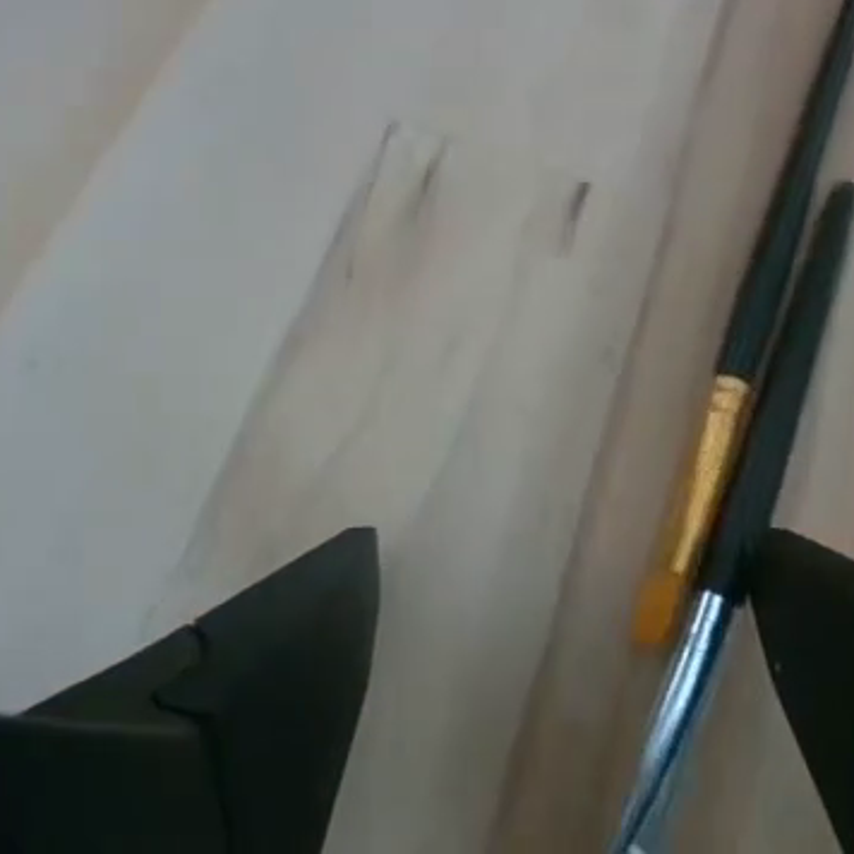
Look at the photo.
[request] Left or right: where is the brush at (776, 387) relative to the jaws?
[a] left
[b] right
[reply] b
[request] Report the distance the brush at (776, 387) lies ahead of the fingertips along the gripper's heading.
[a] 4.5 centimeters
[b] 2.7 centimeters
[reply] b
